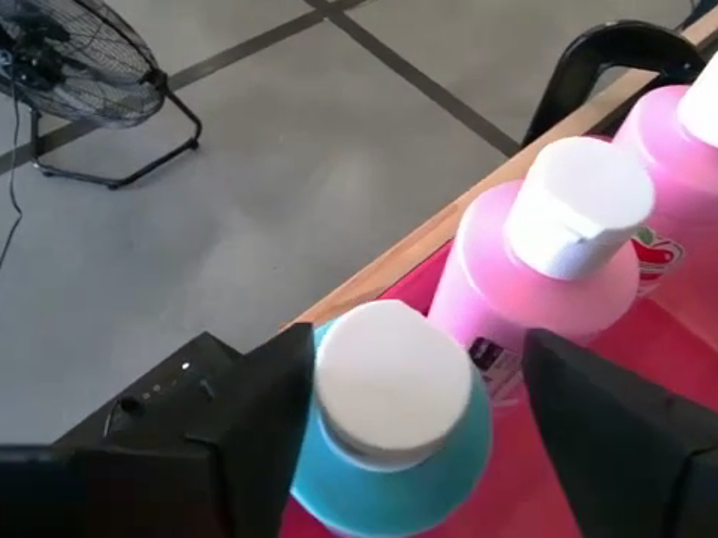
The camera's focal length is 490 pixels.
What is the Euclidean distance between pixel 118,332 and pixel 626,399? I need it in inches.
Looks like 49.9 in.
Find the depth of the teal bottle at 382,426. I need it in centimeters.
7.6 cm or so.
